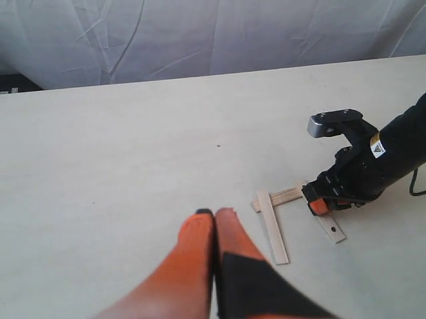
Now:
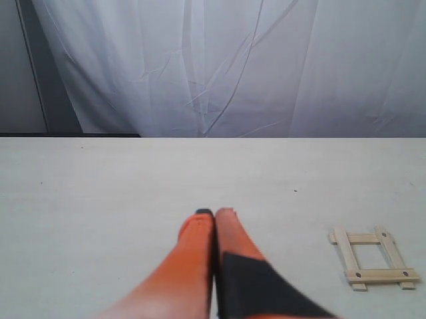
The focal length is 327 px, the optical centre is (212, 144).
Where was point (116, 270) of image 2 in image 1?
out of view
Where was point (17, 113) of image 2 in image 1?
out of view
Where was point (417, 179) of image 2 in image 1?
hidden
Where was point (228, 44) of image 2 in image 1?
out of view
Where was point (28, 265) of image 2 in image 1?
out of view
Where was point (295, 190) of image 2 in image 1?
[218, 145]
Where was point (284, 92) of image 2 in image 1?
[201, 17]
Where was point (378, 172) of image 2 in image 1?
[303, 111]
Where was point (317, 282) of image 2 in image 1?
hidden
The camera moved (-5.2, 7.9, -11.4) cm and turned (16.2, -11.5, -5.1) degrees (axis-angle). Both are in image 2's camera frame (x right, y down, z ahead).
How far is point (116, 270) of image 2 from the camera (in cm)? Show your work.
Match in image 1: out of view, so can't triangulate
Depth ≈ 48.0 cm
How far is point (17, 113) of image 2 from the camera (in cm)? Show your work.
Match in image 1: out of view, so can't triangulate
Depth ≈ 101.2 cm
